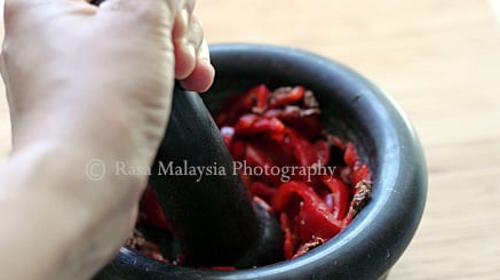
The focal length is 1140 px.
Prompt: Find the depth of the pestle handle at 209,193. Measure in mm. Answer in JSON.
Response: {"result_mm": 498}

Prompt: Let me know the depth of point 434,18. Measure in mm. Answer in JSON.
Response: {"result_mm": 731}

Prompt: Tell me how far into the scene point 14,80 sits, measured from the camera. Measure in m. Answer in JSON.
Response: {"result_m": 0.425}

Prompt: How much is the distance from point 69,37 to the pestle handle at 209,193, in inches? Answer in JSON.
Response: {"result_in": 4.4}

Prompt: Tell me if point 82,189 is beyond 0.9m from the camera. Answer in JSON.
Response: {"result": false}

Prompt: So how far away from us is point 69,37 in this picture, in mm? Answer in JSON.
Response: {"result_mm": 418}

